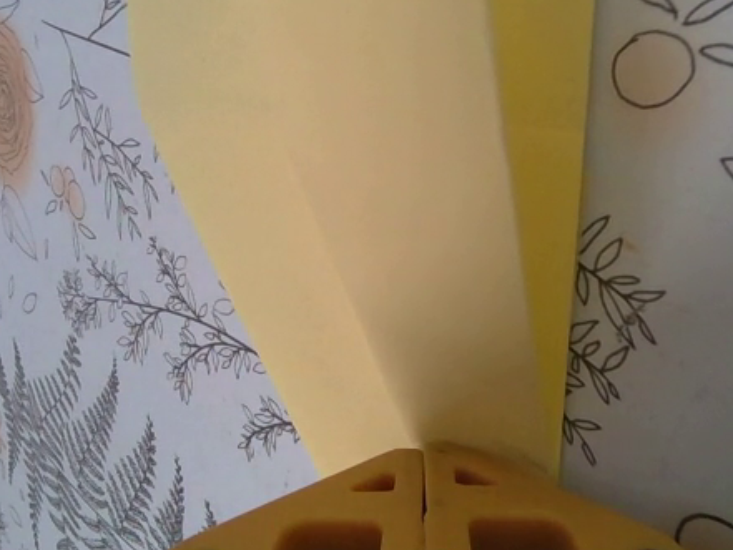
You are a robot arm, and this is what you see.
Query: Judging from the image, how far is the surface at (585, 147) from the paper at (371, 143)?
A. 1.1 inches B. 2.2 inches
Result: A
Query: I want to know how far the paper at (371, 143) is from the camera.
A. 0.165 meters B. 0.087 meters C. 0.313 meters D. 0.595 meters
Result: B
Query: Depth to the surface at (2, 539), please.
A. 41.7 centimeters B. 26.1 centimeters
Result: B
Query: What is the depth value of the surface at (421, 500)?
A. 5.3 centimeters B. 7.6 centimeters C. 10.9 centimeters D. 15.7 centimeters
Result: B
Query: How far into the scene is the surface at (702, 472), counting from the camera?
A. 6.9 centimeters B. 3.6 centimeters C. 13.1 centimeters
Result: A
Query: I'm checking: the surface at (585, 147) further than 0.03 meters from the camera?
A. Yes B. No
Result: A
